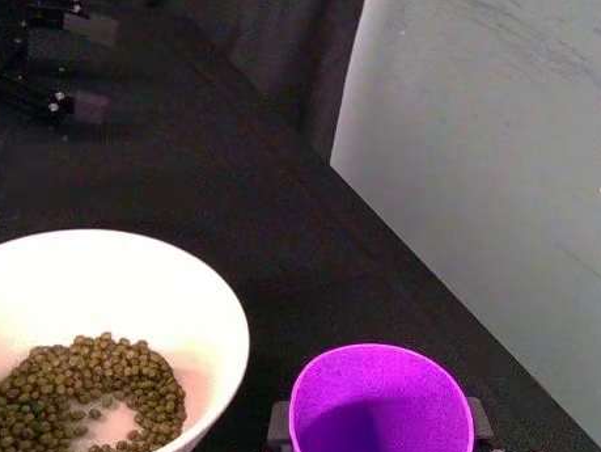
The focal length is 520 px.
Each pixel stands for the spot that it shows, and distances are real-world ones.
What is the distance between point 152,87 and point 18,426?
0.43m

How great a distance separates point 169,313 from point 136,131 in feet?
0.91

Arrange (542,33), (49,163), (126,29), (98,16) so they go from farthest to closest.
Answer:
(126,29)
(542,33)
(49,163)
(98,16)

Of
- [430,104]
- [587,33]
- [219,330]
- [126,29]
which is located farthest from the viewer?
[430,104]

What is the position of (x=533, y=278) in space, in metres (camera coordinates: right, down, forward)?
(0.320, 0.072, 0.684)

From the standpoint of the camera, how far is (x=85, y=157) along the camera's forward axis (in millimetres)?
451

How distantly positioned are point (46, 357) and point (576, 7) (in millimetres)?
641

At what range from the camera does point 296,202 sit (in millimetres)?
475

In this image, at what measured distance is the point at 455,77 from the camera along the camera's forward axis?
2.450 feet

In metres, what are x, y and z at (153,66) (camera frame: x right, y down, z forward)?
(-0.175, -0.192, 0.634)

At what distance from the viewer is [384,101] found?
0.88 metres

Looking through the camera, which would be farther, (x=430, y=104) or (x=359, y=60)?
(x=359, y=60)

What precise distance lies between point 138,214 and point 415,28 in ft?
1.89

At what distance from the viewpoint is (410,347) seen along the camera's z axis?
14.27 inches

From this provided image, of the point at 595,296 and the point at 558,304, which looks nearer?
the point at 595,296

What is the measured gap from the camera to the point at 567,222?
631 millimetres

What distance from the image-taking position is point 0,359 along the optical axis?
0.832 feet

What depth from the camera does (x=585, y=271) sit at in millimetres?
619

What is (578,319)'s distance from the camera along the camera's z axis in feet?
2.10

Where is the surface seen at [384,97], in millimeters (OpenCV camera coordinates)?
(145, -221, 880)

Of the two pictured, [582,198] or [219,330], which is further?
[582,198]

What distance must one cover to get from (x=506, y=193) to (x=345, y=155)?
0.37 metres

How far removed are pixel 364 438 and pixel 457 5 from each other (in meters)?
0.71
